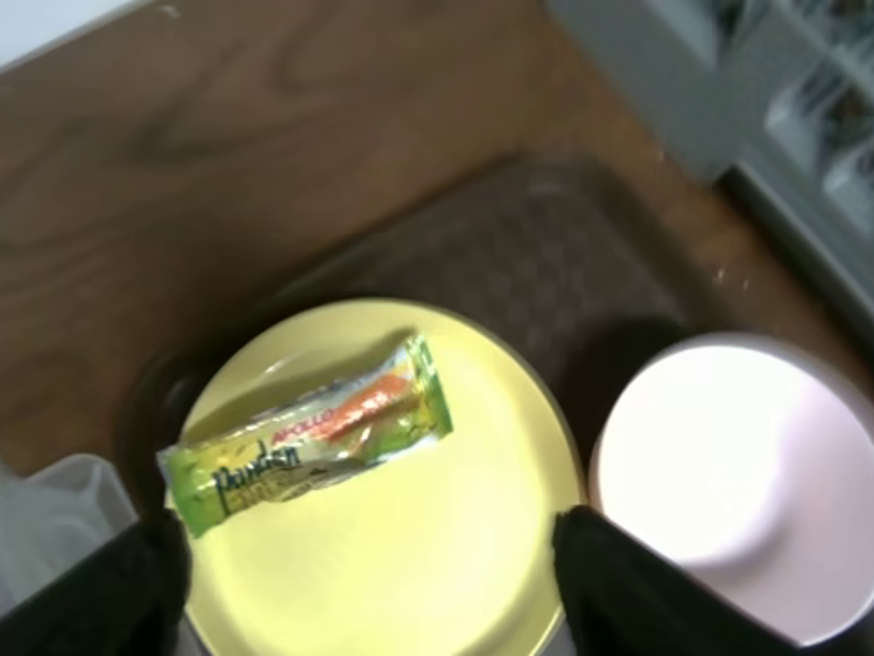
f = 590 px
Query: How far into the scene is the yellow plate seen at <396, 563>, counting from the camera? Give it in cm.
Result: Roughly 27.5 cm.
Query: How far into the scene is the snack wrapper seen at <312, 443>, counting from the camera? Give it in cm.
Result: Roughly 28.0 cm.
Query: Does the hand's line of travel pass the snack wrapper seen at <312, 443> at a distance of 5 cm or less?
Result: No.
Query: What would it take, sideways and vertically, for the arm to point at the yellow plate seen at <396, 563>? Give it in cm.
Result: 1.4 cm right / 14.7 cm down.
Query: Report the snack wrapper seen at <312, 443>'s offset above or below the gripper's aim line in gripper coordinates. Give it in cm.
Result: 9.9 cm down.
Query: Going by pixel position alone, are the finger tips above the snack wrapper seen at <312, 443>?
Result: No.
